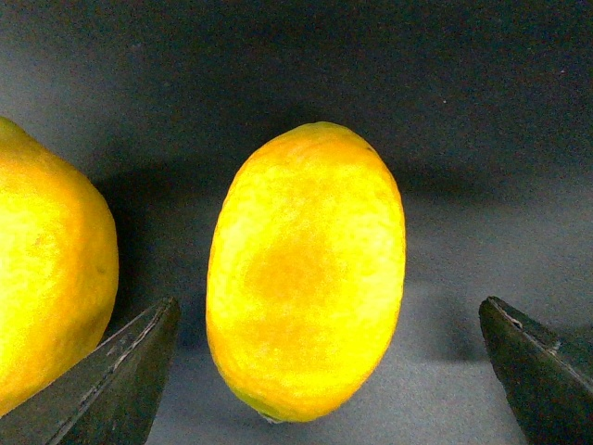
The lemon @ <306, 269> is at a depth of 80 millimeters.
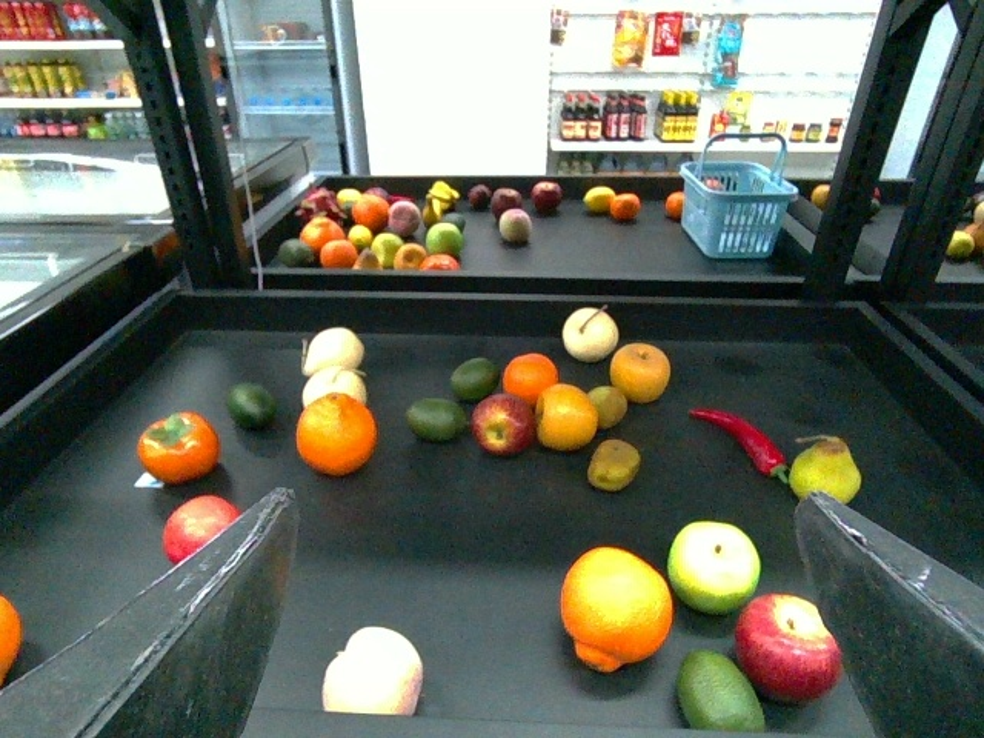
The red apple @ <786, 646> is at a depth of 484 millimeters.
